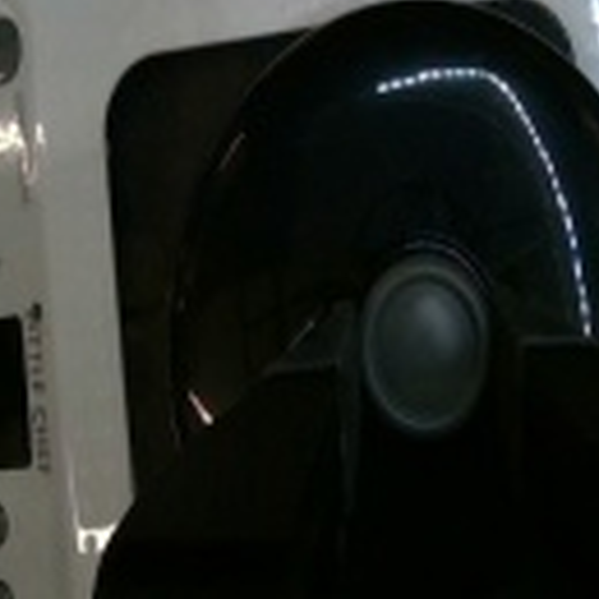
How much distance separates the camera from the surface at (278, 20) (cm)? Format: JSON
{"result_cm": 17.3}

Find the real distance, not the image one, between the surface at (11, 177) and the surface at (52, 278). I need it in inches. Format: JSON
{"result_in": 0.9}

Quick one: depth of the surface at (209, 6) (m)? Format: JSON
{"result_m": 0.174}

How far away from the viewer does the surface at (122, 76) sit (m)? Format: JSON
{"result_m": 0.178}

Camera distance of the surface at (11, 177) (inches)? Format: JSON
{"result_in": 7.2}

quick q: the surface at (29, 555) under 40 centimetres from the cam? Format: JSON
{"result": true}

